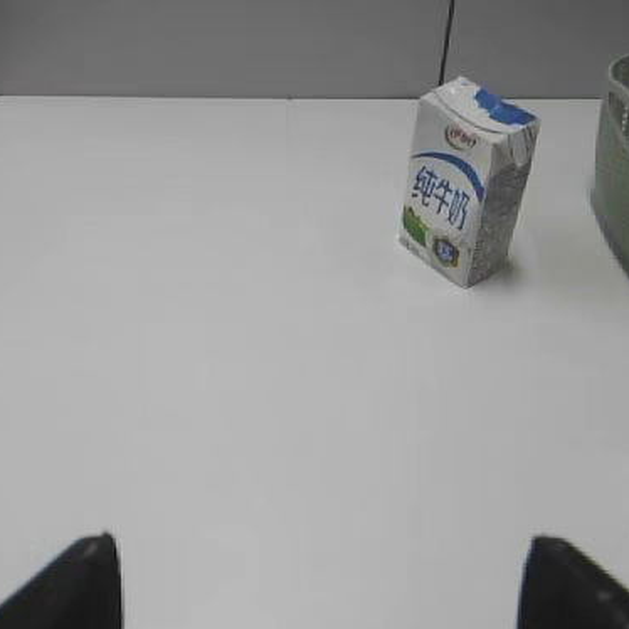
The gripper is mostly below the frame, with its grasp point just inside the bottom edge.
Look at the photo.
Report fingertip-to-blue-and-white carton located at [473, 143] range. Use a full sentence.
The gap between the jaw tips and the blue-and-white carton is about 38.9 cm.
